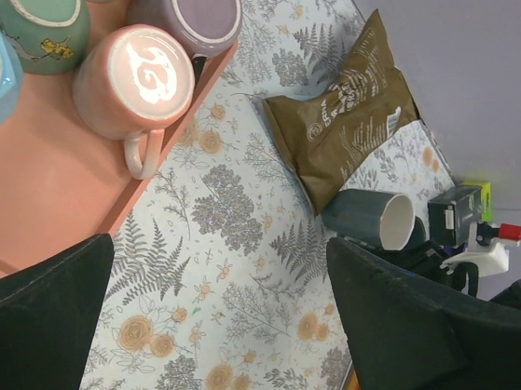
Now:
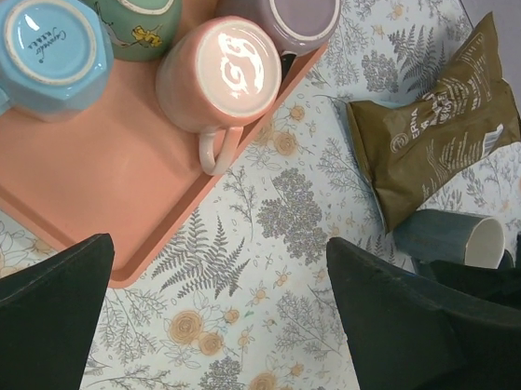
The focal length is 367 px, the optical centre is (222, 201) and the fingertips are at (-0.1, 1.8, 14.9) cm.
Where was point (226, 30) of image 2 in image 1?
[134, 38]
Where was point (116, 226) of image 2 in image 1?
[48, 241]
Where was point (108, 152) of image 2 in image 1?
[31, 167]
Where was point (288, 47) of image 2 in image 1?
[198, 51]
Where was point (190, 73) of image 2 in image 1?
[105, 82]
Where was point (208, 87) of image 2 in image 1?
[124, 95]
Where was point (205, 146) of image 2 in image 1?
[130, 151]
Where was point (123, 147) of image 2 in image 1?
[46, 161]
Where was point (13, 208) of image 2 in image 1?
out of view
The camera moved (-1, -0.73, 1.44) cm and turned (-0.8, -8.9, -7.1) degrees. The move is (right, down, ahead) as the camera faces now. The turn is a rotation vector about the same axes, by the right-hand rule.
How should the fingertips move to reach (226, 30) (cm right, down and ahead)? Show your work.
In image 1: (134, 38)
Lens distortion: small, but there's too little parallax to triangulate reliably
Estimated depth ≈ 26.7 cm
Right of the camera ≈ 0.4 cm
Down from the camera ≈ -12.6 cm
Offset = (right, down, depth) − fingertips = (0.4, -12.6, 26.7) − (-0.1, 1.8, 14.9) = (0.5, -14.4, 11.8) cm
Between the fingers? no
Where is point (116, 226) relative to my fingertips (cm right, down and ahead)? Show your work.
In image 1: (48, 241)
Lens distortion: small
Without the rotation = (48, 241) rotated by (0.8, 8.9, 7.1) degrees = (111, 217)
Parallax in y = 217 − 226 = -9 px, too small to triangulate
Estimated depth ≈ 34.3 cm
Right of the camera = (x − centre x) × depth / focal length = (116 − 222) × 34.3 / 367 = -9.9 cm
Down from the camera = (y − centre y) × depth / focal length = (226 − 201) × 34.3 / 367 = 2.3 cm
Offset = (right, down, depth) − fingertips = (-9.9, 2.3, 34.3) − (-0.1, 1.8, 14.9) = (-9.8, 0.5, 19.4) cm
Between the fingers? no
